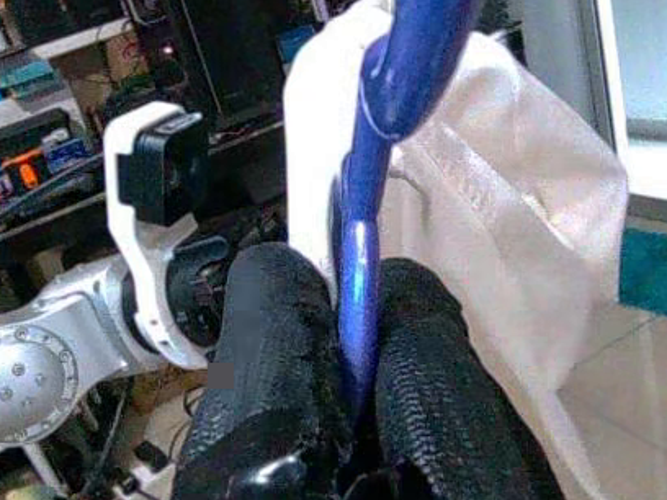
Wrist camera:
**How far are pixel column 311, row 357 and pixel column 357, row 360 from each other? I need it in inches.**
approx 0.3 in

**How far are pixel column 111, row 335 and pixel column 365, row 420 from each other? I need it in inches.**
approx 11.7 in

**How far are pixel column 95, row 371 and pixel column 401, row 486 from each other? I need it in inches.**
approx 12.2 in

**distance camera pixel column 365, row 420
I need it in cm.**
Somewhere near 7.0 cm.

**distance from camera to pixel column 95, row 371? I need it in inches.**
Around 13.4 in.

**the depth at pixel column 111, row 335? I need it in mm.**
About 341 mm.

